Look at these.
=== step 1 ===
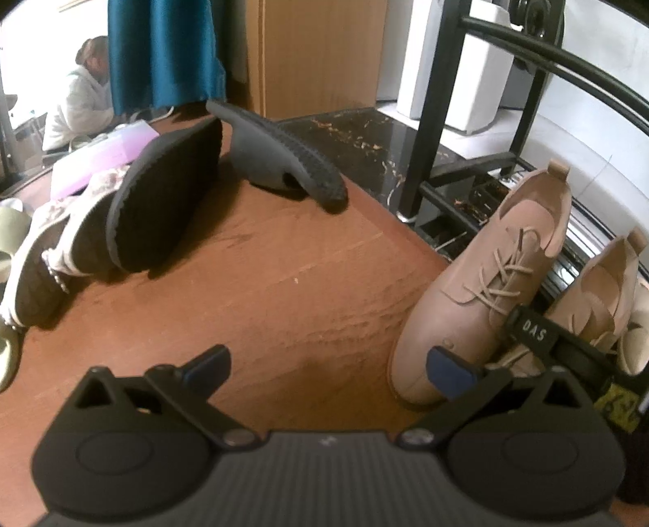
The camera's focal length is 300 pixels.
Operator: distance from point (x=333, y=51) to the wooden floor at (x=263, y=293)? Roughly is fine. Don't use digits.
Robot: fifty-three centimetres
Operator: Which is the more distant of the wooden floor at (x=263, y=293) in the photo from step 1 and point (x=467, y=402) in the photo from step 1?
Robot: the wooden floor at (x=263, y=293) in the photo from step 1
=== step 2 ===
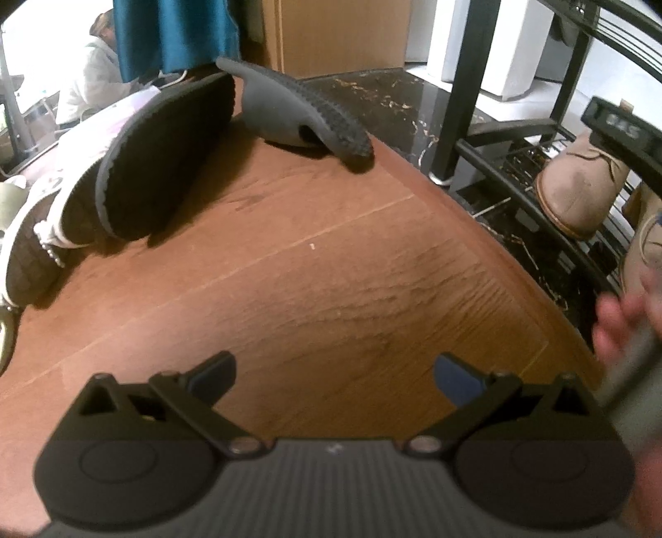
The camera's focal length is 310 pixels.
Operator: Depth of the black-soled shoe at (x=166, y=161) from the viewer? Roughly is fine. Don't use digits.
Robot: twenty-four centimetres
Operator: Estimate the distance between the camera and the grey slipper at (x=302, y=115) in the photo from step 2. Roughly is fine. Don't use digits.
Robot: twenty-six centimetres
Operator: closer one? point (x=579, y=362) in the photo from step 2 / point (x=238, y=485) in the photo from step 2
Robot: point (x=238, y=485) in the photo from step 2
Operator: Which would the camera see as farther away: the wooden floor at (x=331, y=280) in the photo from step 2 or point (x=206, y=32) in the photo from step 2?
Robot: point (x=206, y=32) in the photo from step 2
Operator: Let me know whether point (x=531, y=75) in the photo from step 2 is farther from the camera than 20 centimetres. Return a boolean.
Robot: true
